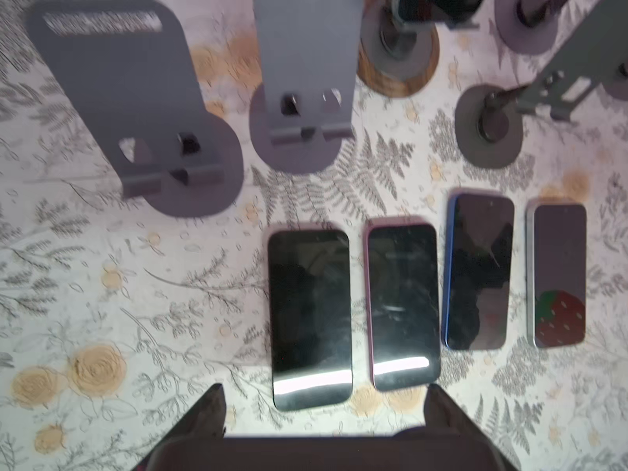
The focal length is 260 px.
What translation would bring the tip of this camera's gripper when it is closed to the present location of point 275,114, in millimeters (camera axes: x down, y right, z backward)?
(-127, -28, -81)

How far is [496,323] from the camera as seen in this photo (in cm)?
25.9

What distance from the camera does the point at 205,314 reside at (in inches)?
8.80

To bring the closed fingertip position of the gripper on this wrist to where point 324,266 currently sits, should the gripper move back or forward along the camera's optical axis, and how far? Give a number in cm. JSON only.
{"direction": "forward", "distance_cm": 14.0}

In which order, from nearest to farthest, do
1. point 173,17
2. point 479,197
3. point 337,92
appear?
1. point 173,17
2. point 337,92
3. point 479,197

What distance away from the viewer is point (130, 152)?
0.158 metres

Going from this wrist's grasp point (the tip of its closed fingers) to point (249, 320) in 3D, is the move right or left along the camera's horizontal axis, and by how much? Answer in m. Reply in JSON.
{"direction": "left", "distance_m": 0.059}

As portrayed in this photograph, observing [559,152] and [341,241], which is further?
[559,152]

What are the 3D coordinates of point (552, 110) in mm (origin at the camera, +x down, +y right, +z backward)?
(-98, 202, -218)

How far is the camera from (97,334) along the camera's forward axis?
0.210 metres

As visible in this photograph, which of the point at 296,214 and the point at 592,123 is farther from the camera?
the point at 592,123

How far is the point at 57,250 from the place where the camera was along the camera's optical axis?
20.8 cm

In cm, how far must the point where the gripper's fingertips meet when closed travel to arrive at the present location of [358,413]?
18.6

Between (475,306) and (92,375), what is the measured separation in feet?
1.112

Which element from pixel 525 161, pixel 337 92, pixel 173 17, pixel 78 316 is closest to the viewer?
pixel 173 17

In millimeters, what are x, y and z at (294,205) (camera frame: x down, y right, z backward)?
(-25, -17, -239)

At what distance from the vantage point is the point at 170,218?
221mm

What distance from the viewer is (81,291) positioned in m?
0.210

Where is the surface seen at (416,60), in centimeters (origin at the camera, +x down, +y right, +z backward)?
(-15.3, 9.7, -25.1)

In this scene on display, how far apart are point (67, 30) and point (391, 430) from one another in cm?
33.6

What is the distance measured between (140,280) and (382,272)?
0.664 ft

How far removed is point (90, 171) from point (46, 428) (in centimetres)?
18.5

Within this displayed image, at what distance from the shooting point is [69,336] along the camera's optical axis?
20.7 centimetres

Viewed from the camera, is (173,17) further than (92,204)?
No

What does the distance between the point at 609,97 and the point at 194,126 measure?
1.471 feet

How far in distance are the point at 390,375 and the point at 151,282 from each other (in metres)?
0.222

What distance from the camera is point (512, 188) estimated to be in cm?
27.6
